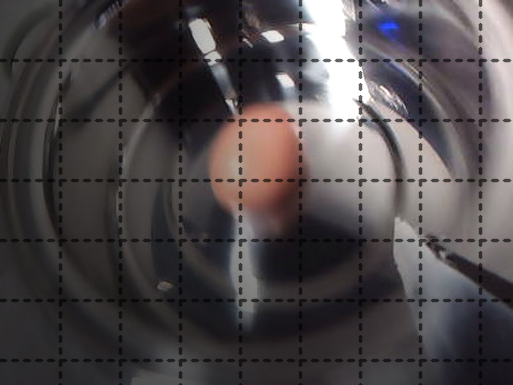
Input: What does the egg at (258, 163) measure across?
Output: 5 cm
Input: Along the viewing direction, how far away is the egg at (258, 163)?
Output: 28 cm
